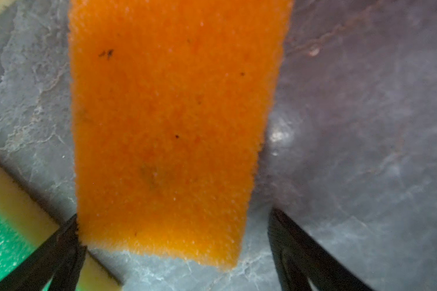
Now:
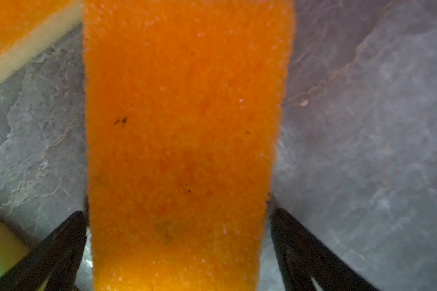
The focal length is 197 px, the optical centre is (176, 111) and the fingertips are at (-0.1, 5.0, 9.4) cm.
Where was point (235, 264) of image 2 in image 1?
[220, 216]
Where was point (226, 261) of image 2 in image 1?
[211, 212]
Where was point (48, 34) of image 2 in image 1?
out of view
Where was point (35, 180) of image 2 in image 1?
[30, 126]
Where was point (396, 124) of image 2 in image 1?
[419, 80]
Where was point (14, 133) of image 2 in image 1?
[8, 75]
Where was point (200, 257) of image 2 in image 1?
[185, 207]
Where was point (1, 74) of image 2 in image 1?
out of view
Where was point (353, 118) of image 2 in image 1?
[370, 71]
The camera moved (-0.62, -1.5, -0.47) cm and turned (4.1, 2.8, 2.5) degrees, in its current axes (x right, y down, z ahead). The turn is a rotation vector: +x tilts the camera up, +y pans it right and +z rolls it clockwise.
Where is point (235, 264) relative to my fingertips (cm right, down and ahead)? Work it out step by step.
Same point in image 1: (220, 216)
Lens distortion: small, but non-square pixels can throw off triangulation
Depth by eye ≈ 8.7 cm
Right of the camera ≈ 2.6 cm
Down from the camera ≈ 6.3 cm
From the fingertips = (right, down, depth) - fingertips = (2.6, 6.3, 8.7) - (-0.1, 5.0, 9.4) = (2.7, 1.3, -0.7) cm
If I closed now, would that point be between the fingertips? maybe
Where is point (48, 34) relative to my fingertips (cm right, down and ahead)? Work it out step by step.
Same point in image 1: out of view, so can't triangulate
Depth by eye ≈ 7.7 cm
Right of the camera ≈ -5.0 cm
Down from the camera ≈ -2.8 cm
From the fingertips = (right, down, depth) - fingertips = (-5.0, -2.8, 7.7) - (-0.1, 5.0, 9.4) = (-4.9, -7.8, -1.7) cm
If I closed now, would that point be between the fingertips? no
